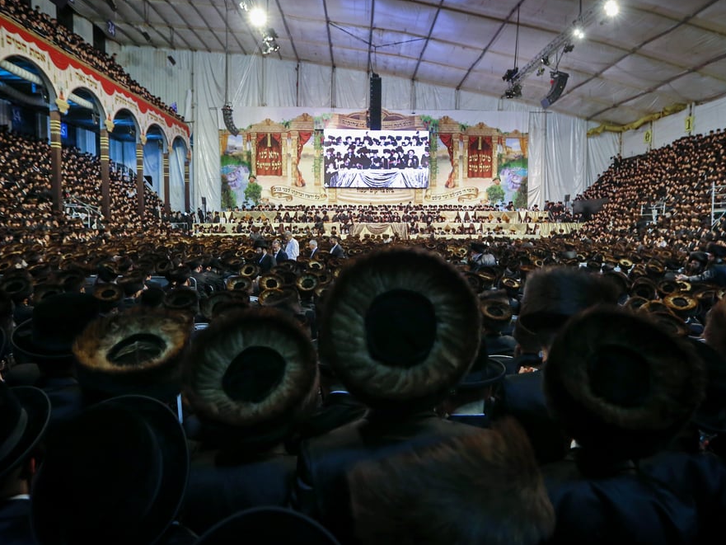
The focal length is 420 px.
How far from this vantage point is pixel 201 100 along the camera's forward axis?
1111 inches

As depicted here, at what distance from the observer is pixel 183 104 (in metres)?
28.4

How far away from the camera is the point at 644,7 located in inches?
536

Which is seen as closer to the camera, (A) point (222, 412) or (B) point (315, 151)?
(A) point (222, 412)

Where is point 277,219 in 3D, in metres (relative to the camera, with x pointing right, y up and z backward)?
(-4.73, 2.98, -23.85)

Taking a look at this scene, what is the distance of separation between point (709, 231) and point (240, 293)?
18.5 m

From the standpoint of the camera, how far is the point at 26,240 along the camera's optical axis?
12.2 meters

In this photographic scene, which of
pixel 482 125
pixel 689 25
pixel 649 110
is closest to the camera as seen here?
pixel 689 25

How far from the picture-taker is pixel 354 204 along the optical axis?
1112 inches

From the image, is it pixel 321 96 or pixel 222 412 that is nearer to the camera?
pixel 222 412

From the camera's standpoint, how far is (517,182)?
28.4 metres

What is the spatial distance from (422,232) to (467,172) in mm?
8165

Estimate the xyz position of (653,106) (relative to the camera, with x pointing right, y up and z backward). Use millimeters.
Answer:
(16428, 9346, -22747)

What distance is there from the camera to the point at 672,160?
21.8 meters

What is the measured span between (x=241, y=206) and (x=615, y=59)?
22573mm

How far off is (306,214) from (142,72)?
15.7 meters

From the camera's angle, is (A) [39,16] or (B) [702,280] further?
(A) [39,16]

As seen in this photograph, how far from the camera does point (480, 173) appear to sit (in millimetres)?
28306

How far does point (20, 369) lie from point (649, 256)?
1147 centimetres

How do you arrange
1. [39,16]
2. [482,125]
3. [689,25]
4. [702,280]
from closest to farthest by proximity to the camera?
[702,280] → [689,25] → [39,16] → [482,125]

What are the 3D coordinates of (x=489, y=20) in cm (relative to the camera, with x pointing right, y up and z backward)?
(533, 1054, -1700)

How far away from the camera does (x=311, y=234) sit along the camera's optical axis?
63.7 feet

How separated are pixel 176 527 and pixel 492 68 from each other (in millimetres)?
25532
